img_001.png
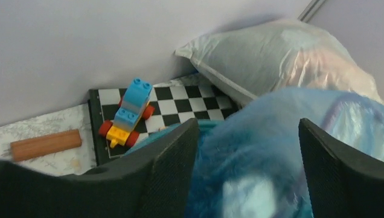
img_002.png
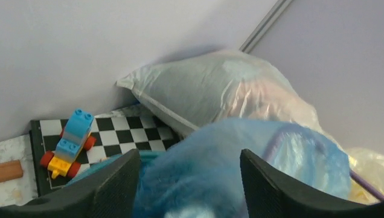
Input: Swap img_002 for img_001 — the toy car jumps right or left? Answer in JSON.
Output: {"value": "right"}
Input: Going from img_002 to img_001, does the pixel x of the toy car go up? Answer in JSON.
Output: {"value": "yes"}
